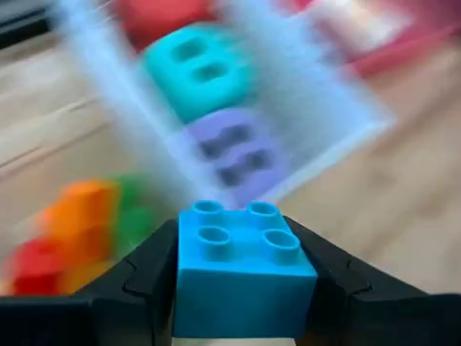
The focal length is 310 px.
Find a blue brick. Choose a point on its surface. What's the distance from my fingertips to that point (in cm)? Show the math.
Where the fingertips would meet: at (229, 230), depth ≈ 11.0 cm
Blue brick: at (241, 264), depth ≈ 7.1 cm
Ahead = object depth - fingertip depth = 7.1 - 11.0 = -3.9 cm
Right of the fingertips ≈ -0.1 cm
Down from the fingertips ≈ 0.1 cm
Straight-line distance = √(ahead² + right² + down²) = √((-3.9)² + (-0.1)² + 0.1²) = 3.9 cm
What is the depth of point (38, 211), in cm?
28.4
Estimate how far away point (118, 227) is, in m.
0.257
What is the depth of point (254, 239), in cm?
8.3
